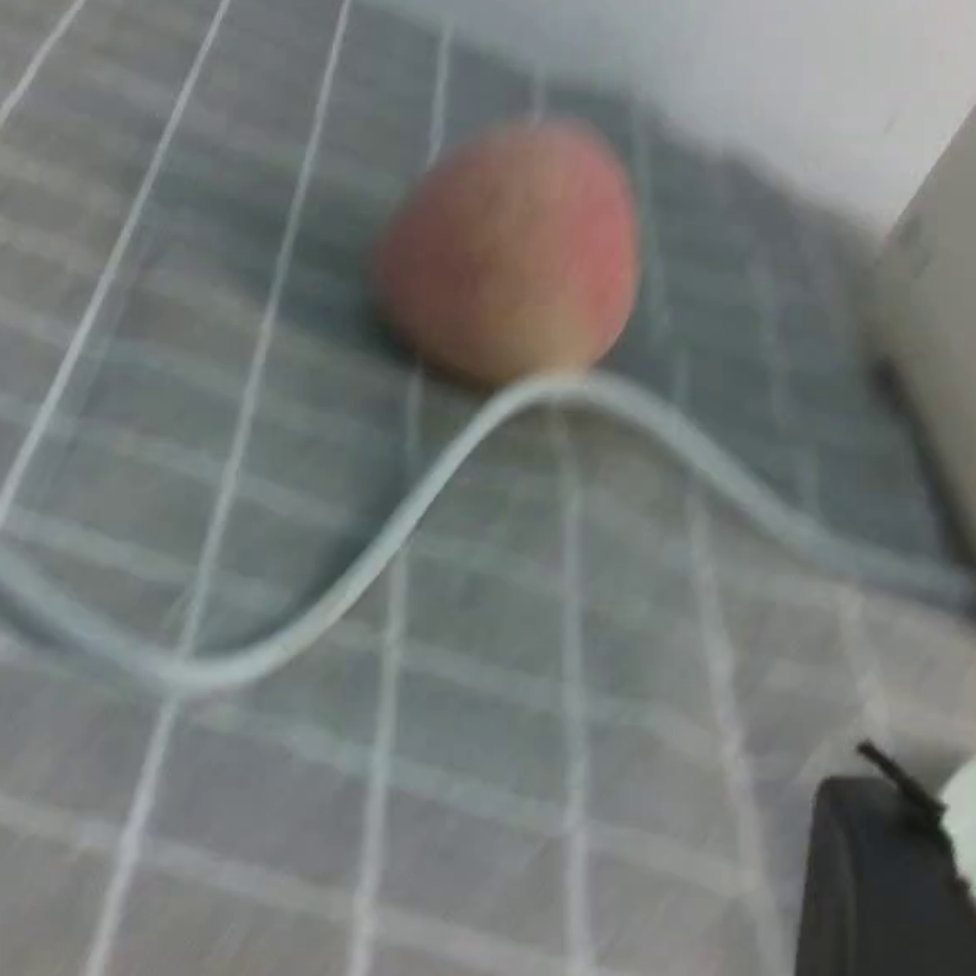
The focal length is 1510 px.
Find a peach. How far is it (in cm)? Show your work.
Pixel: (509, 254)
Opposite edges: (373, 280), (639, 227)
Apparent span = √((639 - 373)² + (280 - 227)²) = 271 px
Actual span ≈ 8.1 cm
Depth = focal length × actual span / apparent span = 1510 × 8.1 / 271 = 45.1 cm
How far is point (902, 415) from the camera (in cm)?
58.0
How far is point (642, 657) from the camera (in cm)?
40.5
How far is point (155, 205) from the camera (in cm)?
45.8
